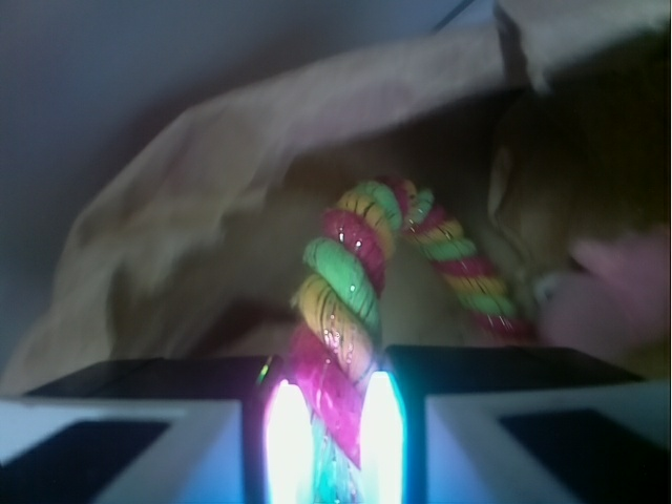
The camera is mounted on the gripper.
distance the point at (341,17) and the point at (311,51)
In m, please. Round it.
0.02 meters
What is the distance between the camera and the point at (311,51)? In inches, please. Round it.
6 inches
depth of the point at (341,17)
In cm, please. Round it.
15 centimeters
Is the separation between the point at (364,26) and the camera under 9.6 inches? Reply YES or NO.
YES
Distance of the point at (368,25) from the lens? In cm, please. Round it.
15 centimeters
